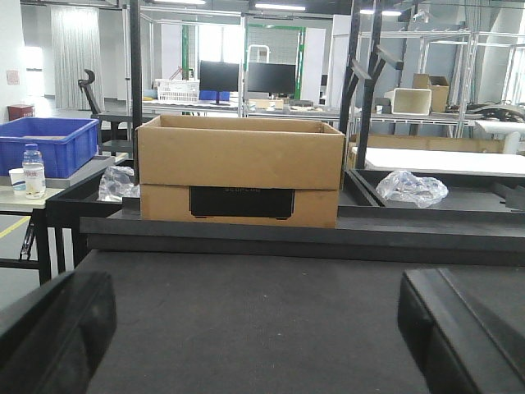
the cardboard box @ (239, 180) maximum length: 0.4m
distance between the cardboard box @ (239, 180) and the blue bin @ (45, 141): 0.9m
